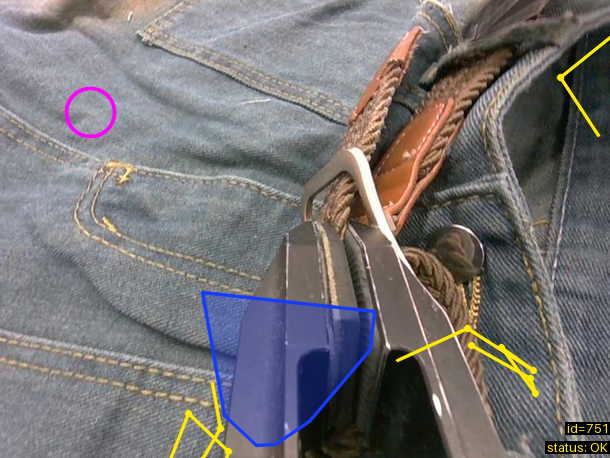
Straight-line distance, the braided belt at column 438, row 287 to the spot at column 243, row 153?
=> 102 millimeters
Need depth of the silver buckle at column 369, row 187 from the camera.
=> 87 millimeters
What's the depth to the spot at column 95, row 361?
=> 115 millimeters
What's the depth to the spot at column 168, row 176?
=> 157 millimeters
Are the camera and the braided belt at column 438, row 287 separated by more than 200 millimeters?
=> No
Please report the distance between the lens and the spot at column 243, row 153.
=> 157 millimeters
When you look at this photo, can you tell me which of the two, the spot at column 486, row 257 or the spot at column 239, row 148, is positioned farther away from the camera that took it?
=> The spot at column 239, row 148
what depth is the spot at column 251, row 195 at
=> 143 millimeters
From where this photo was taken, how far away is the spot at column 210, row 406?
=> 104 millimeters
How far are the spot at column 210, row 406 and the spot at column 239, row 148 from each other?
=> 100 millimeters
